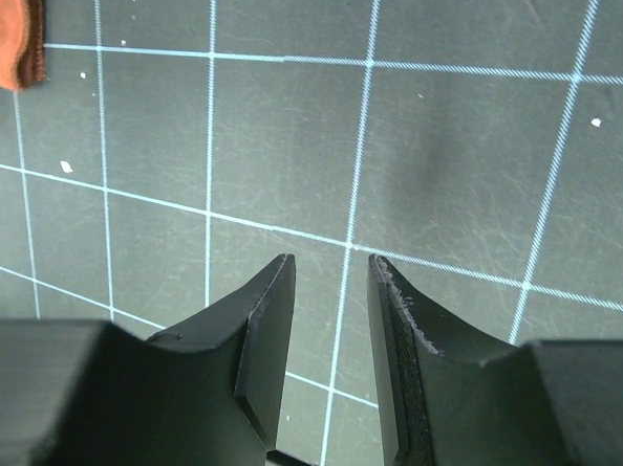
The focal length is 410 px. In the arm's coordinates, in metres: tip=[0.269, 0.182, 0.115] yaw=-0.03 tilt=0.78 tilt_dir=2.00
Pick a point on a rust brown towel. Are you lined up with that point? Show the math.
Rust brown towel: at (22, 7)
Going straight down, the gripper lands at: (402, 216)
Gap right in the image ≈ -0.292 m
Gap up in the image ≈ 0.139 m
Image right, in the arm's axes = (cos(yaw), sin(yaw)) = (cos(-0.03), sin(-0.03)) = (1.000, -0.030)
Image up, in the arm's axes = (-sin(yaw), cos(yaw)) = (0.030, 1.000)
Move = gap right × image right + gap up × image up = -0.292 × (1.000, -0.030) + 0.139 × (0.030, 1.000) = (-0.288, 0.148) m
Goal = tip + move = (0.269, 0.182) + (-0.288, 0.148) = (-0.019, 0.330) m
Length of the move = √((-0.288)² + 0.148²) = 0.324 m
Lined up (within 0.02 m)? 0.324 ≥ 0.02, so no
